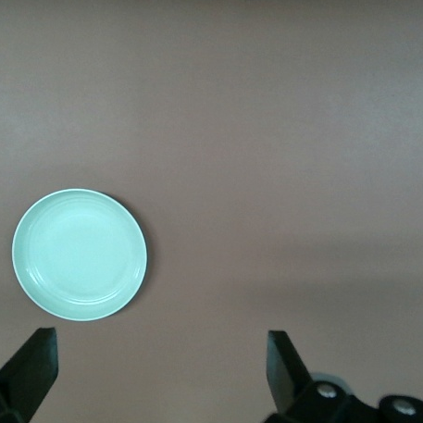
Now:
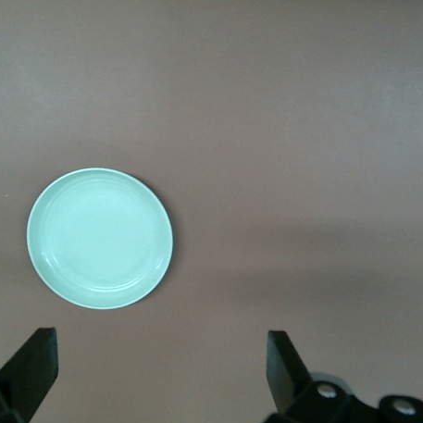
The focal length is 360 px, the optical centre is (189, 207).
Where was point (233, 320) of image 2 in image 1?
[212, 324]
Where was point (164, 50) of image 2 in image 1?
[127, 79]
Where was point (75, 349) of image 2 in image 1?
[64, 362]
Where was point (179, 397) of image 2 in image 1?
[166, 403]
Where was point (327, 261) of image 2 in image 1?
[294, 261]
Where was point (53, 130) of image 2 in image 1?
[31, 158]
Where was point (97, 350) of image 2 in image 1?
[85, 362]
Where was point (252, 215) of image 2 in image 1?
[220, 222]
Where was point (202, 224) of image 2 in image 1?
[174, 234]
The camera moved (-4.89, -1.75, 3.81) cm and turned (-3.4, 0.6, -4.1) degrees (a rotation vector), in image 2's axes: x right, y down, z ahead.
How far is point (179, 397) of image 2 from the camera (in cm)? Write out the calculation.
In image 1: (166, 403)
Lens distortion: small
With the camera's turn undone = (166, 403) rotated by (3.4, -0.6, 4.1) degrees = (150, 374)
Disparity in x = 150 − 179 = -29 px
Pixels from centre = 150 − 189 = -39 px
Depth = (focal length × move right − pixels from centre × move ahead) ÷ disparity = (360 × (-4.89) − (-39) × 3.81) ÷ (-29) = (-1760.4 − (-148.59)) ÷ (-29) = -1611.81 ÷ (-29) = 55.6 cm
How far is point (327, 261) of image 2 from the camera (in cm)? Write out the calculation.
In image 1: (294, 261)
Lens distortion: small
With the camera's turn undone = (294, 261) rotated by (3.4, -0.6, 4.1) degrees = (286, 246)
Disparity in x = 286 − 327 = -41 px
Pixels from centre = 286 − 189 = 97 px
Depth = (focal length × move right − pixels from centre × move ahead) ÷ disparity = (360 × (-4.89) − 97 × 3.81) ÷ (-41) = (-1760.4 − 369.57) ÷ (-41) = -2129.97 ÷ (-41) = 52.0 cm
